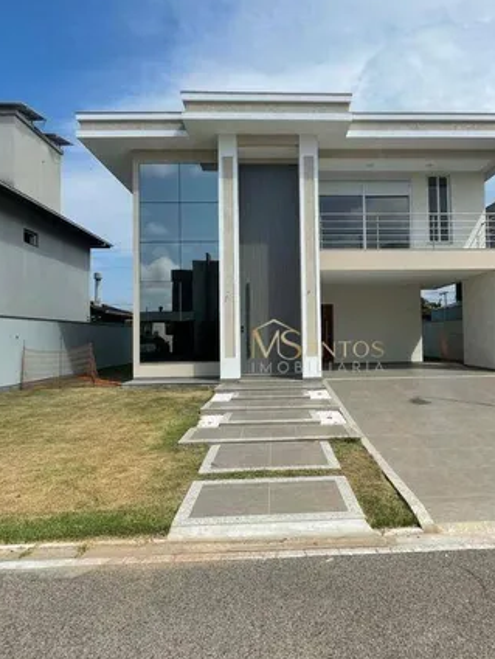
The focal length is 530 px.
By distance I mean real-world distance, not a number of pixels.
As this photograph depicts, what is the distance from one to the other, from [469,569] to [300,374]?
10.6 metres

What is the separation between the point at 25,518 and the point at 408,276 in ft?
44.6

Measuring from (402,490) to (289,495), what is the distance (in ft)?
3.87

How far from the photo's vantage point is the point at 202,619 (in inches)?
130

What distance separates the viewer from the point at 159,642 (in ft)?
10.1

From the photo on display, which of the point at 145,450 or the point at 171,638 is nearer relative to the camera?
the point at 171,638

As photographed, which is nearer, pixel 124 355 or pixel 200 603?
pixel 200 603

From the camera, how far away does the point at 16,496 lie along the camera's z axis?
5857mm

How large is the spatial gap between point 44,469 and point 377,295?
1473 centimetres

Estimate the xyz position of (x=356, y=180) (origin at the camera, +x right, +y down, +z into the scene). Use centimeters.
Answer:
(357, -489, 1712)

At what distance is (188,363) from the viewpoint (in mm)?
14882

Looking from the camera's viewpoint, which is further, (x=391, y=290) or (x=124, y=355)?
(x=124, y=355)

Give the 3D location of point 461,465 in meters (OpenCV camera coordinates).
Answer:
(2.62, 1.66, 6.35)

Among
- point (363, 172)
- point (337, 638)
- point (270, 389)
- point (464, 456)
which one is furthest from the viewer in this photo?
point (363, 172)

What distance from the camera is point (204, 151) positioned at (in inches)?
587

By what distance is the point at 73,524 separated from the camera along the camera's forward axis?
195 inches

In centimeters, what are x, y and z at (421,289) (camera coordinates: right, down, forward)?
(646, -151, 1929)

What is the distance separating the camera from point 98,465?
6.90m

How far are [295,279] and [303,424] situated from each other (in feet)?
20.9

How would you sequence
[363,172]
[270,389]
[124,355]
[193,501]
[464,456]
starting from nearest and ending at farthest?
[193,501] < [464,456] < [270,389] < [363,172] < [124,355]

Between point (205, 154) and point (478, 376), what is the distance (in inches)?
389

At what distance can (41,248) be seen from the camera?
19.3m

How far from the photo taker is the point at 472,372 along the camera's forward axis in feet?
50.5
